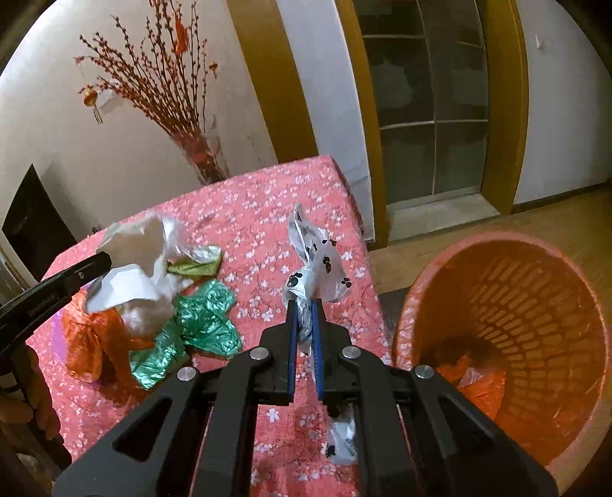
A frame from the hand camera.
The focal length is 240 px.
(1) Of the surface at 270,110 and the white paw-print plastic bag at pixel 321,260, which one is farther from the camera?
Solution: surface at 270,110
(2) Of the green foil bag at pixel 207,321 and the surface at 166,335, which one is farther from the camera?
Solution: green foil bag at pixel 207,321
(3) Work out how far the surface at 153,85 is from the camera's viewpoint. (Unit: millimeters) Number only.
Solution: 349
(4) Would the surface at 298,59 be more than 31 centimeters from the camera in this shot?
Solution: yes
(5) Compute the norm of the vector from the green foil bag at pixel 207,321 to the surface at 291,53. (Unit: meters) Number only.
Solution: 0.829
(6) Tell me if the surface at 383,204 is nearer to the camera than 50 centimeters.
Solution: no
